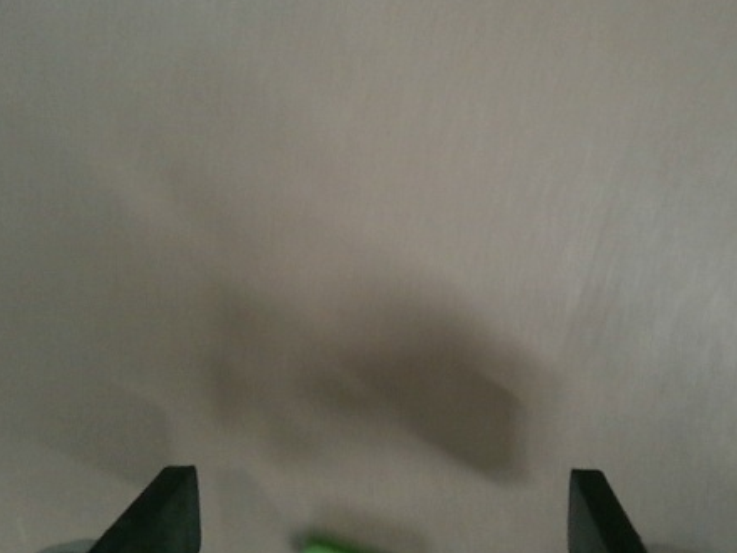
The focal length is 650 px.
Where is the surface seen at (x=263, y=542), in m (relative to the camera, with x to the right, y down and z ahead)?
(-0.026, 0.068, 0.170)

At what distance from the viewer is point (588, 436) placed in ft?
0.53

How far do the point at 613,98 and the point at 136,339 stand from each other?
0.410ft

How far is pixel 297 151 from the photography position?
148 mm

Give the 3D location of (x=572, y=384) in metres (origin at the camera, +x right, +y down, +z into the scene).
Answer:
(0.051, 0.027, 0.159)

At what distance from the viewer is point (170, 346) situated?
159 millimetres

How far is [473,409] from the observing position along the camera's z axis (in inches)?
6.34

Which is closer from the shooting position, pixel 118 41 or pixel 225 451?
pixel 118 41

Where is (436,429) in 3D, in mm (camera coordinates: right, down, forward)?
(17, 38, 163)

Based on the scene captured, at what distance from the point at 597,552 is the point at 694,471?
0.191 ft

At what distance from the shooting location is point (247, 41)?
143 mm

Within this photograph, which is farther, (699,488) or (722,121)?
(699,488)

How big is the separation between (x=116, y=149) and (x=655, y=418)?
0.14 m

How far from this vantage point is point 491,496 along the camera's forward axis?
0.545 ft

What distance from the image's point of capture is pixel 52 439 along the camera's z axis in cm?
16.4

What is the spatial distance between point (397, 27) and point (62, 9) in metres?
0.07

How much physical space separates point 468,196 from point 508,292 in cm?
2.5

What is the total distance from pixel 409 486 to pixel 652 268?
8.2 centimetres

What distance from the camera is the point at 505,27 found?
14.1cm

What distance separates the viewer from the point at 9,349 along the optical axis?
159 mm
